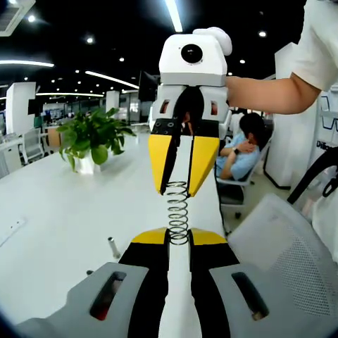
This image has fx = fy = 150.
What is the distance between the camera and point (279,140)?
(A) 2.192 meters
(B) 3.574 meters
(A)
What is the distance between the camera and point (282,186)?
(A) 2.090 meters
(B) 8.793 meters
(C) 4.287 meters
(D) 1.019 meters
(A)
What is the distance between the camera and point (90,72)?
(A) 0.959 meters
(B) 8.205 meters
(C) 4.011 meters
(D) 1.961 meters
(C)
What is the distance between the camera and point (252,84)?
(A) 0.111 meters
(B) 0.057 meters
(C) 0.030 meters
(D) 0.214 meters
(D)
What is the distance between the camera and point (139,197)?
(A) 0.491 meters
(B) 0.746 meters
(A)
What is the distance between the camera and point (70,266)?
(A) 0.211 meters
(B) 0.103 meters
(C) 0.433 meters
(A)
